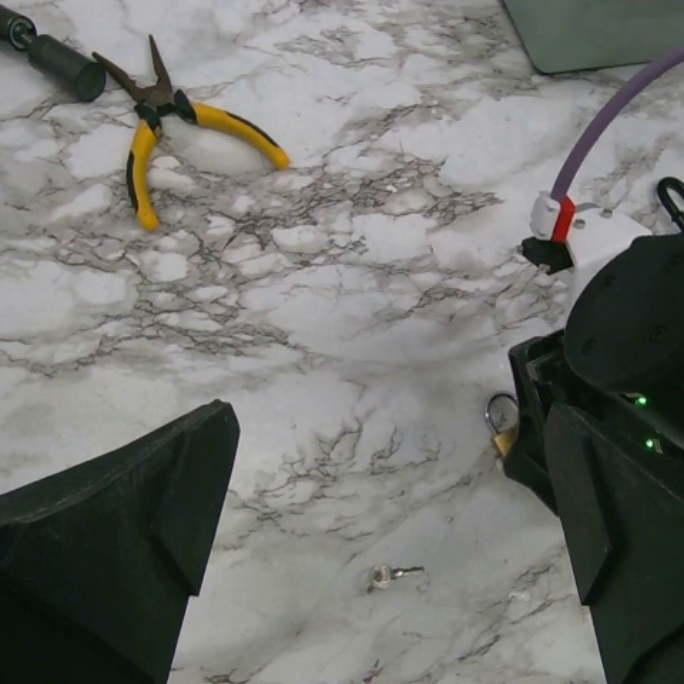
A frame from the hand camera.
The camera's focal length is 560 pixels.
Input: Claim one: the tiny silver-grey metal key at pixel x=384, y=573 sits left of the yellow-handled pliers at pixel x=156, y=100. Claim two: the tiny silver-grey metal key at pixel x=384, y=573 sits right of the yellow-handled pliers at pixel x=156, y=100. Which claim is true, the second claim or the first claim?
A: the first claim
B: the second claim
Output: B
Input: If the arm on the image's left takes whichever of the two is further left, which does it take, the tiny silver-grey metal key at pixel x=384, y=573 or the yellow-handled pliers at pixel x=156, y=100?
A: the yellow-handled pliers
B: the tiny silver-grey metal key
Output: A
